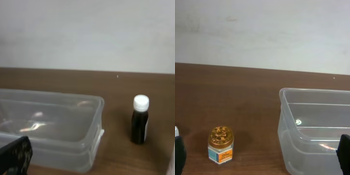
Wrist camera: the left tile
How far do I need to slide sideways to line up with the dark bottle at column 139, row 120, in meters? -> Right 0.065 m.
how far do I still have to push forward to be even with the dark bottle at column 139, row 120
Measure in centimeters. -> Around 19.1 cm.
